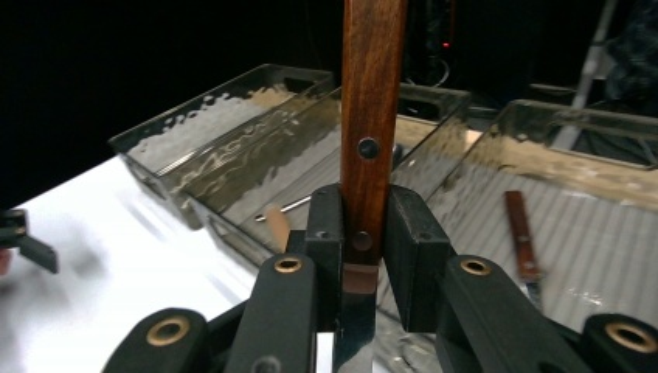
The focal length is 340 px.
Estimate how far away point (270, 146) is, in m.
0.364
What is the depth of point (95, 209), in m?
0.441
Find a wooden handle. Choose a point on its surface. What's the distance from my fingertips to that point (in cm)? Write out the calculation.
Where the fingertips would meet: at (355, 206), depth ≈ 11.2 cm
Wooden handle: at (373, 28), depth ≈ 7.5 cm
Forward = object depth - fingertip depth = 7.5 - 11.2 = -3.7 cm
Right of the fingertips ≈ 0.1 cm
Down from the fingertips ≈ -4.2 cm
Total distance = √(forward² + right² + down²) = √((-3.7)² + 0.1² + (-4.2)²) = 5.6 cm
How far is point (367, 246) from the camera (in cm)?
9.2
